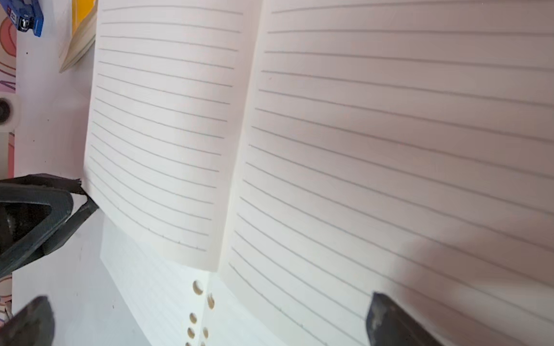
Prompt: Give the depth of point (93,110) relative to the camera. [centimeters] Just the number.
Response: 22.5

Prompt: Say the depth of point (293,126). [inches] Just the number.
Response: 5.8

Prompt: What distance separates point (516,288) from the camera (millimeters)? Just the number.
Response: 112

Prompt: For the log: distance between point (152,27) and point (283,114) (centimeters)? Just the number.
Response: 8.9

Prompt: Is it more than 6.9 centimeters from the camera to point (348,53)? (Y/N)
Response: Y

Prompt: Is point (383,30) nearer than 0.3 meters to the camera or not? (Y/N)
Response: Y

